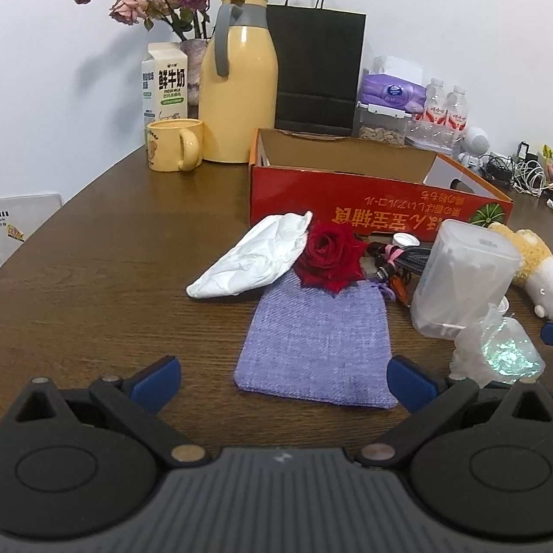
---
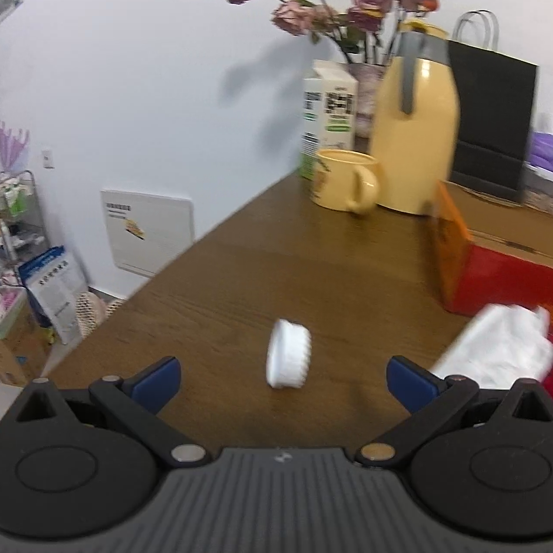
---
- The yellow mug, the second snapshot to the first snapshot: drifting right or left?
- Left.
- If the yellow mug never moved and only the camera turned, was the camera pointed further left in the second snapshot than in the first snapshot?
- Yes.
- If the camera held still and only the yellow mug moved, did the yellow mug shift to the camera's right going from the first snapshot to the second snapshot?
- Yes.
